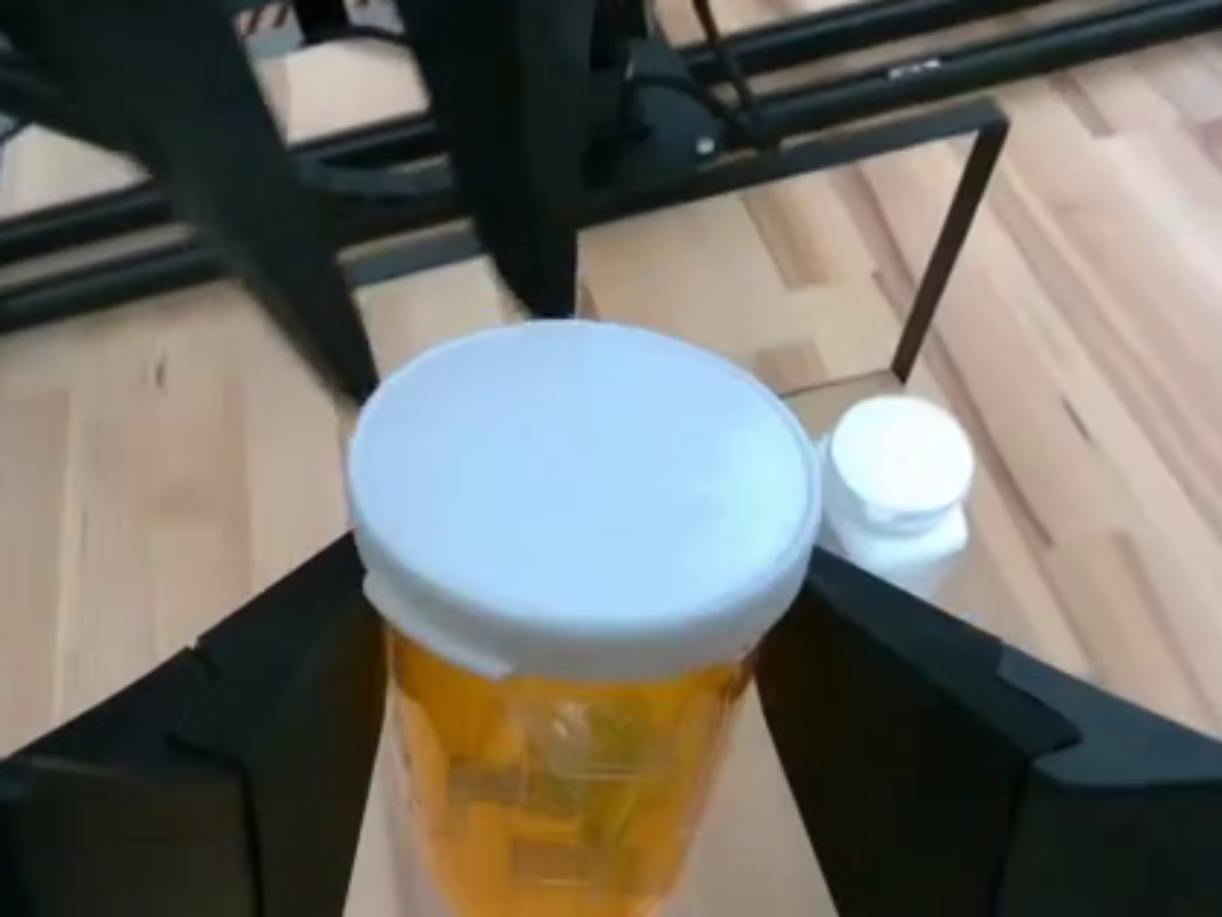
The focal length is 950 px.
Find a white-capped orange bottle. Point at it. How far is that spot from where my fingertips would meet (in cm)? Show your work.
Where the fingertips would meet: at (582, 567), depth ≈ 10.9 cm
White-capped orange bottle: at (573, 634), depth ≈ 7.5 cm
Ahead = object depth − fingertip depth = 7.5 − 10.9 = -3.4 cm
Right of the fingertips ≈ -0.4 cm
Down from the fingertips ≈ 0.0 cm
Distance = √(ahead² + right² + down²) = √((-3.4)² + (-0.4)² + 0.0²) = 3.4 cm
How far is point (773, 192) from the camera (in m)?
0.501
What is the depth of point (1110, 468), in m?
0.393
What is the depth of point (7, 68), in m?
0.406
